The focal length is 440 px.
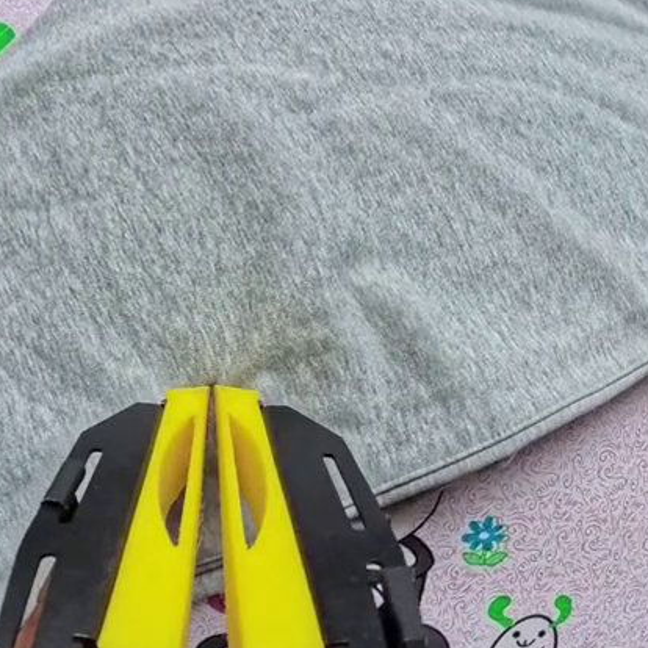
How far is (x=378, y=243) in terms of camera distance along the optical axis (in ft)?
0.570

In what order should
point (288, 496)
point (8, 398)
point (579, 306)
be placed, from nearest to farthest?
point (288, 496) < point (8, 398) < point (579, 306)

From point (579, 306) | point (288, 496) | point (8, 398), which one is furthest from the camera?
point (579, 306)

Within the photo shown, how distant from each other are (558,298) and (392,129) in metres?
0.099

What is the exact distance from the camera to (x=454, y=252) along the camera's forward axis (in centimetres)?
17.9

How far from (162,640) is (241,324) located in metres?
0.115

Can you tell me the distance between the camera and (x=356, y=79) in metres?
0.188

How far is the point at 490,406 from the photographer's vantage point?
6.45 inches

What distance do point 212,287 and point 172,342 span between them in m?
0.025

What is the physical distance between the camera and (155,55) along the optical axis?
16.9 centimetres

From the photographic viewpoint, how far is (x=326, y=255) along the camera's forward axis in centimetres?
16.6

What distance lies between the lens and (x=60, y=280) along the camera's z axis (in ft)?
0.476

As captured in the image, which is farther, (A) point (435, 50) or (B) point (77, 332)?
(A) point (435, 50)

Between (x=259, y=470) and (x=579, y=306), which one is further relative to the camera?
(x=579, y=306)

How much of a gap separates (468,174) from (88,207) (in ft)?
0.515

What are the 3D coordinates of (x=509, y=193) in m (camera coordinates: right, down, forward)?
(0.083, -0.058, 0.189)

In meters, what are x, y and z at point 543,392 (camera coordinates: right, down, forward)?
(0.090, 0.024, 0.170)

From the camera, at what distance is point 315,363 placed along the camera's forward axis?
0.158 meters

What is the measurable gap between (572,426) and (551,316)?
0.049 m

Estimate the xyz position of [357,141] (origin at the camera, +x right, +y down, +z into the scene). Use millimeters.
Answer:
(17, -75, 180)

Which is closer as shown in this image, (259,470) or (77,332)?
(259,470)

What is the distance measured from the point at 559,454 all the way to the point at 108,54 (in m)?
0.263

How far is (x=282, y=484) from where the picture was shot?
8.9 centimetres
